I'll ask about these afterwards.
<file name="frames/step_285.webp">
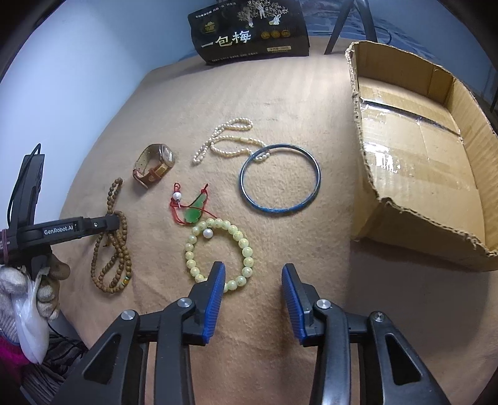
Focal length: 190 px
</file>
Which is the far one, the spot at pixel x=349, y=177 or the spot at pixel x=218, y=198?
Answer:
spot at pixel x=218, y=198
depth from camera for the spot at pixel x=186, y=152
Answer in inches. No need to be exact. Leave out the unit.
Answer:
8
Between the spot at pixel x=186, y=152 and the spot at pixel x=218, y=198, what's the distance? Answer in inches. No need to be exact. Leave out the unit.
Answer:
3
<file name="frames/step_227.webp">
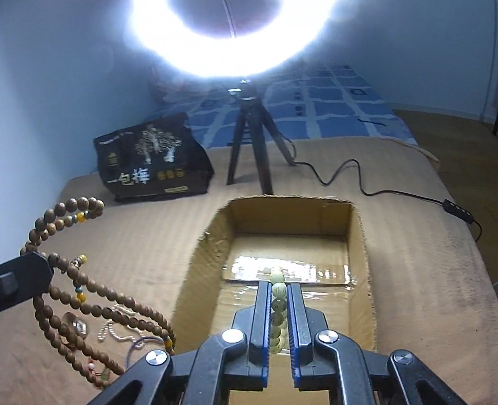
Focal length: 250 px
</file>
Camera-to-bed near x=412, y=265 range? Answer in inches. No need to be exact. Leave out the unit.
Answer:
10
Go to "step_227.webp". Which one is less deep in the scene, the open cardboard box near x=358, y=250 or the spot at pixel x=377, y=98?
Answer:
open cardboard box near x=358, y=250
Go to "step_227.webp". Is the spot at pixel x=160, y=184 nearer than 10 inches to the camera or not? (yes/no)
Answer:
no
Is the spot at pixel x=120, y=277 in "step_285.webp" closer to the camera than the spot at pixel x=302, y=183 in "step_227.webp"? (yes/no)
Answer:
yes
